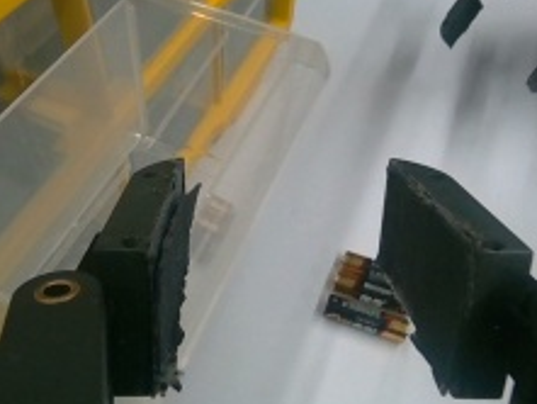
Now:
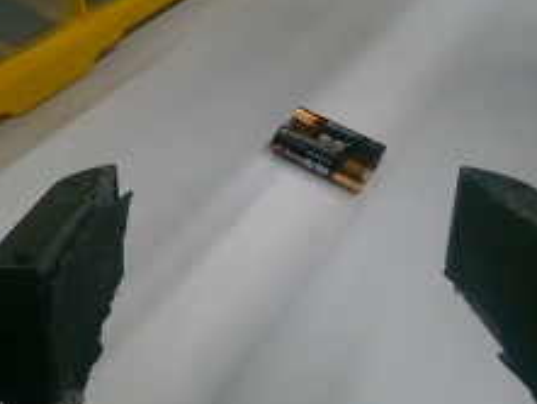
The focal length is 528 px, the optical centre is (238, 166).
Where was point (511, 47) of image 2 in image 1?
[483, 152]
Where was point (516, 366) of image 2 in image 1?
on the gripper
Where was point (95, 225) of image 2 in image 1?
on the gripper
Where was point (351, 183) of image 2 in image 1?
[397, 338]
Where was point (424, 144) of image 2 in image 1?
hidden
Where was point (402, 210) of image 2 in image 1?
hidden
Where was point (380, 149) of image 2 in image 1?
hidden
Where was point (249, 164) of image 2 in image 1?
[307, 334]
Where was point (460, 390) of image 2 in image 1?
out of view
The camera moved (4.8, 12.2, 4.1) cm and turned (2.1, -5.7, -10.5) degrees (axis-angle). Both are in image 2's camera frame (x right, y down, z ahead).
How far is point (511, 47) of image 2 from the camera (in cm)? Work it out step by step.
Match in image 1: (483, 152)
Lens distortion: small
With the camera's turn undone = (483, 152) rotated by (-2.1, 5.7, 10.5) degrees = (547, 223)
Shift in y = 223 - 47 = 176 px
Pixels from centre = 223 - 166 = 57 px
Depth = (focal length * move down - pixels from centre * move ahead) / shift = (528 * 12.2 - 57 * 4.1) / 176 = (6441.6 - 233.7) / 176 = 6207.9 / 176 = 35.3 cm
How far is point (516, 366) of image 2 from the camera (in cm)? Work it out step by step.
Match in image 1: it moves with the camera, so can't triangulate
Depth ~ 8.4 cm
